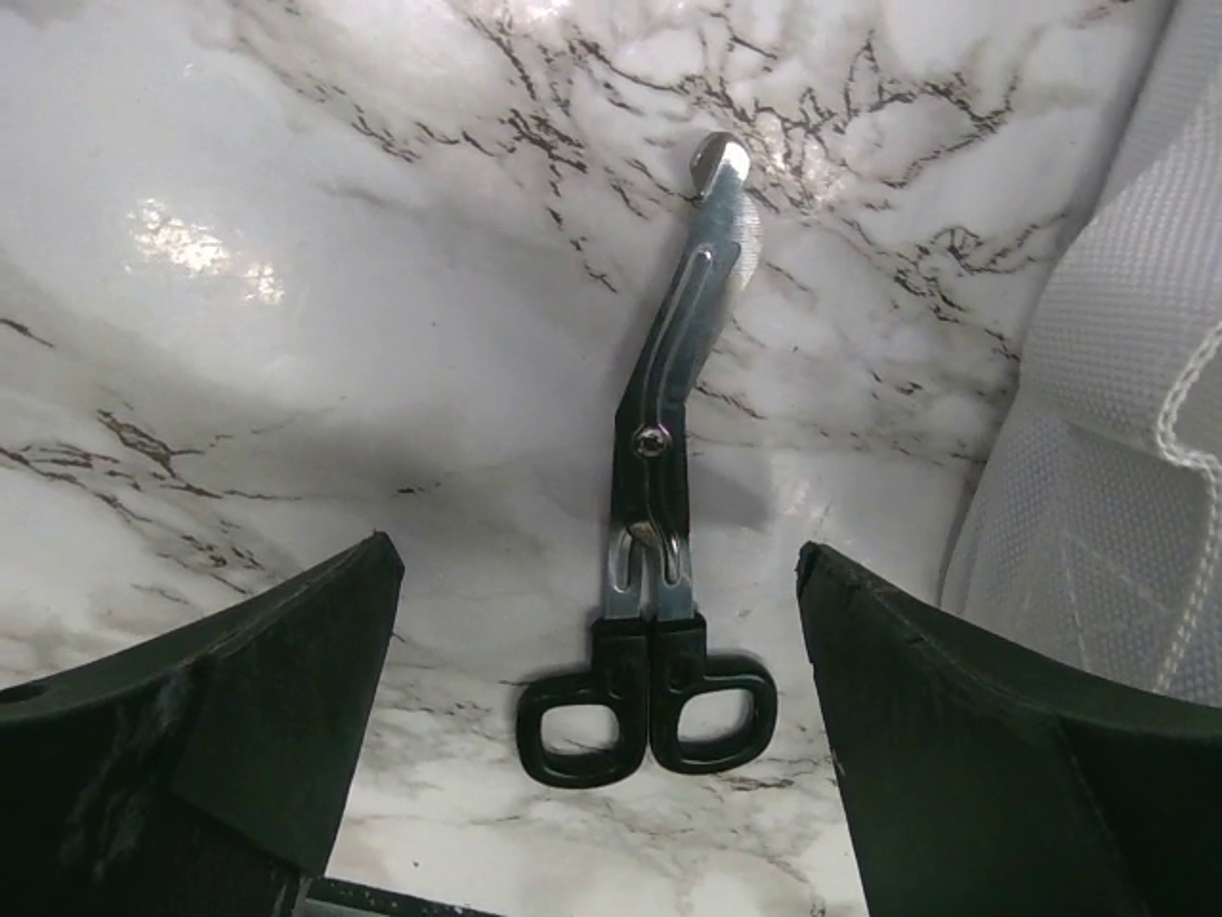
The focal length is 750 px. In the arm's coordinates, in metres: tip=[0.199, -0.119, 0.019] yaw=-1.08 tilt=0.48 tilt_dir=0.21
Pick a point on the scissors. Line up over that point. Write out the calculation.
Scissors: pixel (652, 663)
Going straight down, the gripper lands at: (579, 539)
Error right in the picture ≈ 0.016 m
Error up in the picture ≈ -0.031 m
Picture right, in the arm's axes = (cos(yaw), sin(yaw)) = (cos(-1.08), sin(-1.08)) = (0.471, -0.882)
Picture up, in the arm's axes = (-sin(yaw), cos(yaw)) = (0.882, 0.471)
Move = error right × picture right + error up × picture up = 0.016 × (0.471, -0.882) + (-0.031) × (0.882, 0.471) = (-0.020, -0.029) m
Goal = tip + move = (0.199, -0.119) + (-0.020, -0.029) = (0.179, -0.148) m
Length of the move = √((-0.020)² + (-0.029)²) = 0.035 m
Lined up to begin with (within 0.02 m)? 0.035 ≥ 0.02, so no
